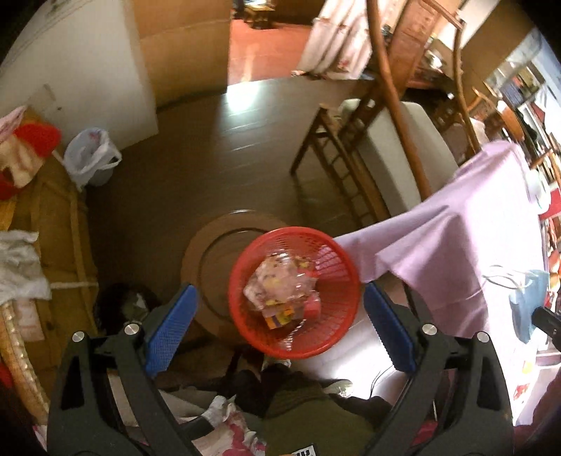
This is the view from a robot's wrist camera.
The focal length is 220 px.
- Okay, how far behind the spot at pixel column 378, row 300 does the spot at pixel column 273, row 365 sit? [m] Tell me briefly.
- 0.582 m farther.
- What depth does the camera see the wooden chair at column 379, row 140 at? [m] Tell me briefly.
- About 0.550 m.
- The dark floor at column 196, row 165 is it farther from camera than the spot at pixel column 297, row 77? True or false?
- false
- What's the camera's distance to the lilac cloth at column 456, row 246? [m] Tell me briefly.
- About 0.179 m.
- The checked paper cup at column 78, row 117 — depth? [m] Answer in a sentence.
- I can't find the checked paper cup in this picture.
- What is the direct line distance between the spot at pixel column 302, row 46 and the spot at pixel column 171, row 194? [m] Tell me briefly.
- Best guess: 2.343 m.
- what depth is the wrapper at column 281, row 286 at
[m] Answer in a sentence.
- It's about 0.377 m away.
